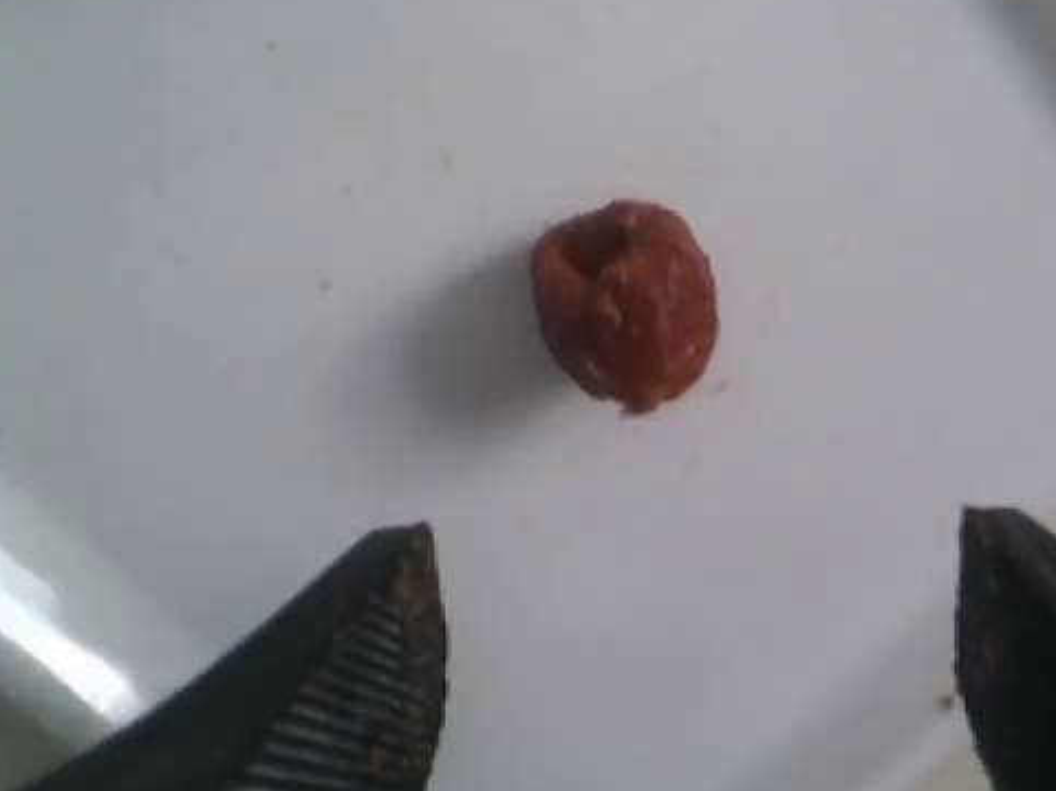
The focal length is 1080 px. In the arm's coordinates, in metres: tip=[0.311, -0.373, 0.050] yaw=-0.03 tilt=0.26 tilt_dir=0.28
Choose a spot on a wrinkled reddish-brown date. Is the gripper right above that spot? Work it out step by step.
Wrinkled reddish-brown date: at (625, 280)
Where the gripper would land: (604, 414)
Gap right in the image: about -0.002 m
Gap up in the image: about 0.028 m
Image right, in the arm's axes = (cos(yaw), sin(yaw)) = (cos(-0.03), sin(-0.03)) = (1.000, -0.030)
Image up, in the arm's axes = (-sin(yaw), cos(yaw)) = (0.030, 1.000)
Move = gap right * image right + gap up * image up = -0.002 * (1.000, -0.030) + 0.028 * (0.030, 1.000) = (-0.001, 0.028) m
Target = tip + move = (0.311, -0.373) + (-0.001, 0.028) = (0.310, -0.345) m
Distance to move = sqrt((-0.001)^2 + 0.028^2) = 0.028 m
Lined up (within 0.02 m)? 0.028 >= 0.02, so no
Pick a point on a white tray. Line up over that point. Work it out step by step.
White tray: at (296, 87)
Where the gripper would land: (604, 414)
Gap right in the image: about -0.043 m
Gap up in the image: about 0.051 m
Image right, in the arm's axes = (cos(yaw), sin(yaw)) = (cos(-0.03), sin(-0.03)) = (1.000, -0.030)
Image up, in the arm's axes = (-sin(yaw), cos(yaw)) = (0.030, 1.000)
Move = gap right * image right + gap up * image up = -0.043 * (1.000, -0.030) + 0.051 * (0.030, 1.000) = (-0.041, 0.052) m
Target = tip + move = (0.311, -0.373) + (-0.041, 0.052) = (0.270, -0.321) m
Distance to move = sqrt((-0.041)^2 + 0.052^2) = 0.066 m
Lined up before the move (within 0.02 m)? 0.066 >= 0.02, so no
